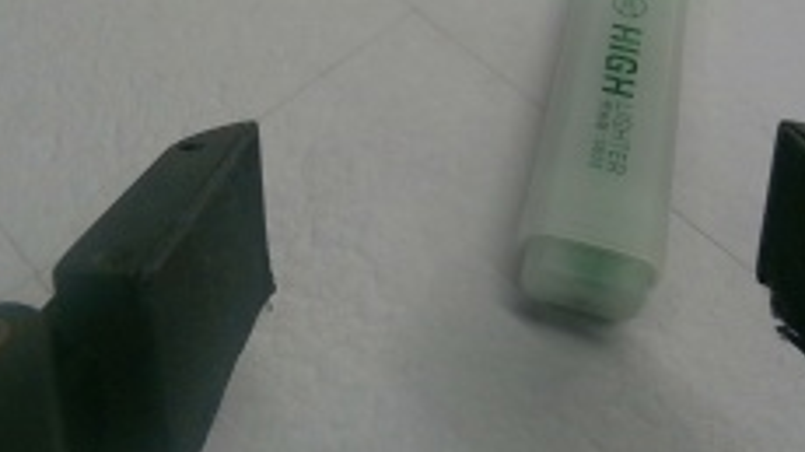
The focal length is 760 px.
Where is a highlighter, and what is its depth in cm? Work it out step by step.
Position in the image: (614, 113)
Edges: (552, 77), (676, 95)
Size in the image = sqrt((676 - 552)**2 + (95 - 77)**2) = 125 px
Actual size ~ 2.4 cm
Depth = focal length * actual size / size in the image = 760 * 2.4 / 125 = 14.6 cm
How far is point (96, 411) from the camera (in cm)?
6.6
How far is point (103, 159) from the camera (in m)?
0.147
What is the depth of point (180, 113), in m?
0.154
